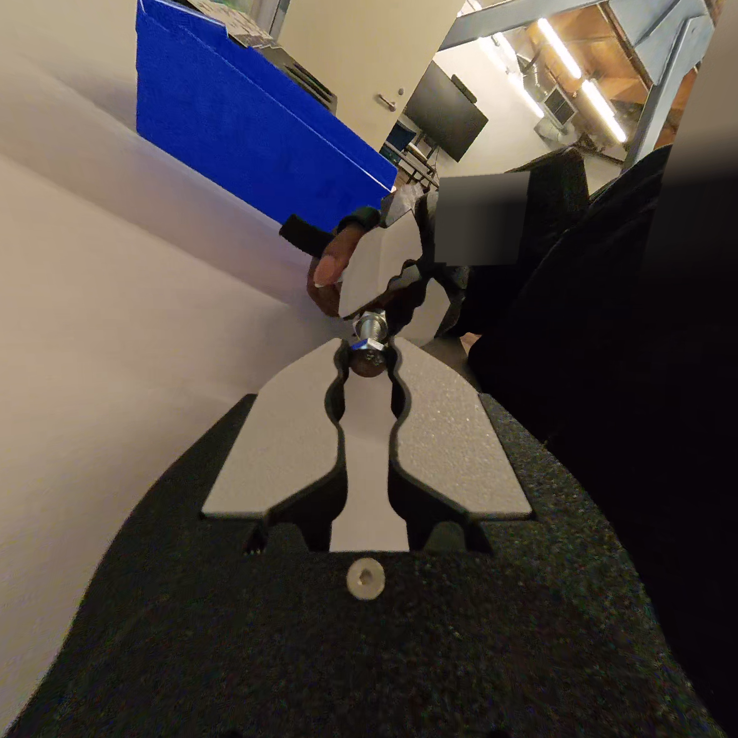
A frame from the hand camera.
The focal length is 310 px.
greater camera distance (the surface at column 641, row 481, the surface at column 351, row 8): The surface at column 351, row 8
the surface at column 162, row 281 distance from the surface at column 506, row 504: 234 millimetres
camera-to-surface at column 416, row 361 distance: 113 millimetres
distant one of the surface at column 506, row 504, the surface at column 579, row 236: The surface at column 579, row 236
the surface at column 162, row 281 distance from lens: 206 millimetres
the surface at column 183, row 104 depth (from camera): 282 millimetres
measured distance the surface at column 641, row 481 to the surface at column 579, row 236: 239 millimetres
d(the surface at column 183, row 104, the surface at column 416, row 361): 346 millimetres
